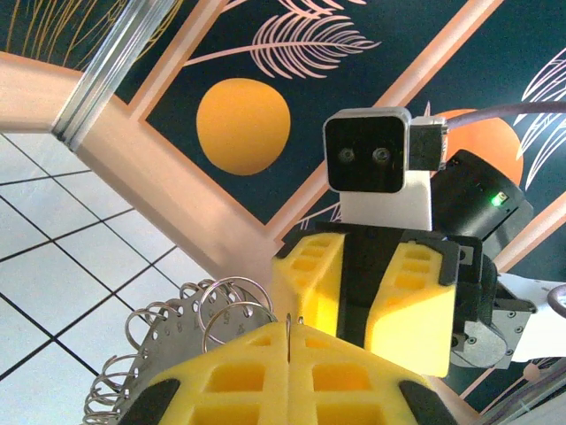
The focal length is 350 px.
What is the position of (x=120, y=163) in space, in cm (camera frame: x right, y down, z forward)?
(-32.1, -10.2, 69.7)

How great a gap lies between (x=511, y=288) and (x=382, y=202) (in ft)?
0.596

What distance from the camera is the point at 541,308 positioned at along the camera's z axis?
27.1 centimetres

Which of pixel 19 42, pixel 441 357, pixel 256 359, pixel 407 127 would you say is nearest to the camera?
pixel 256 359

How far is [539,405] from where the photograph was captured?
0.610m

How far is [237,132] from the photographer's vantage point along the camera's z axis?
0.656m

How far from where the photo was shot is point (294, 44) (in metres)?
0.609

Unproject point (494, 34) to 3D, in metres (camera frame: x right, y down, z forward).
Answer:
(0.349, -0.293, 0.565)

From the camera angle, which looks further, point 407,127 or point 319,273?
point 407,127

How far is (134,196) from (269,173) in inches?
10.79

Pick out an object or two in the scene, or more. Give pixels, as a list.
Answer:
- keyring (233,315)

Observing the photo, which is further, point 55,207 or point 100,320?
point 55,207

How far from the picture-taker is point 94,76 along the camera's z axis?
2.079 feet

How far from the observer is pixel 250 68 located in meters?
0.627

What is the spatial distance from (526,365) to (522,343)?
54.5 centimetres

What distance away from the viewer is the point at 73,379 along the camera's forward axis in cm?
32.4

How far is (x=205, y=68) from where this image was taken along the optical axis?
0.636 metres

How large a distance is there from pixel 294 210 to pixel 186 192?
0.717 ft
